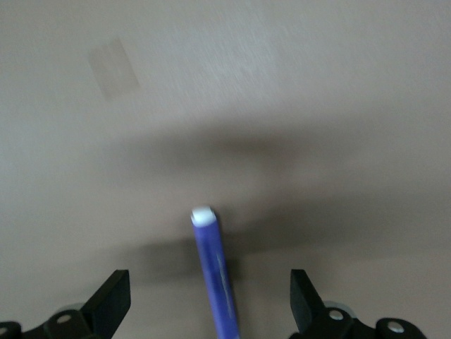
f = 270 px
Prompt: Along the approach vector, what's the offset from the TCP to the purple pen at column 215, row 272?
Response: about 13 mm

